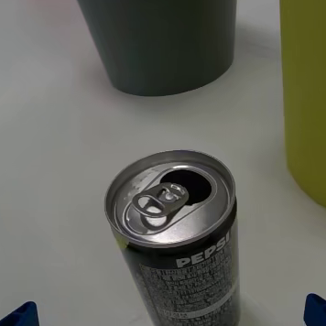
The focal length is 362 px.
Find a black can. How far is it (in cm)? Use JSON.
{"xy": [181, 254], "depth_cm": 12.8}
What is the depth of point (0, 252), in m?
0.269
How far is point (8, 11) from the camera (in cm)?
71.0
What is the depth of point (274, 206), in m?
0.264
